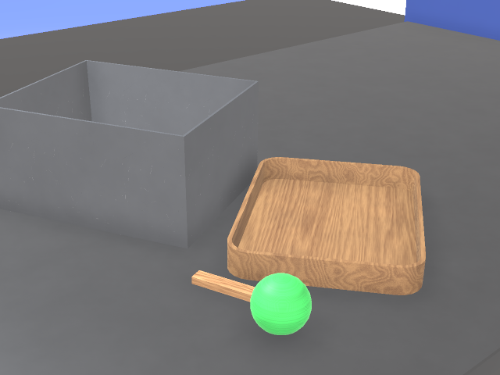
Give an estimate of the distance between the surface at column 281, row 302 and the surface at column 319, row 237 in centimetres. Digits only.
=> 24.3
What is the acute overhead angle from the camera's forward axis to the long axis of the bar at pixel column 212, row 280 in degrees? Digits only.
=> 61
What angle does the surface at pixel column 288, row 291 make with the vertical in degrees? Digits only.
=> 57
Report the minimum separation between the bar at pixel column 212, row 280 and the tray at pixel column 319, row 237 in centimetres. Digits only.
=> 2.2
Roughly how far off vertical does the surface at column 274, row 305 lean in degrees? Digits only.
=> 29
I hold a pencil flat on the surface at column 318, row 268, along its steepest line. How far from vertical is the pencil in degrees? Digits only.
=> 0
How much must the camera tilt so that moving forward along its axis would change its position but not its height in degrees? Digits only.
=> 25
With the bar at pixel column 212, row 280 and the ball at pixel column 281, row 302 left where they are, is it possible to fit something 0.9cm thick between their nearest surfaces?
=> yep
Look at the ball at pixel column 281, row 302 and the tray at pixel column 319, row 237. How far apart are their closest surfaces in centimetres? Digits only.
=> 6.0
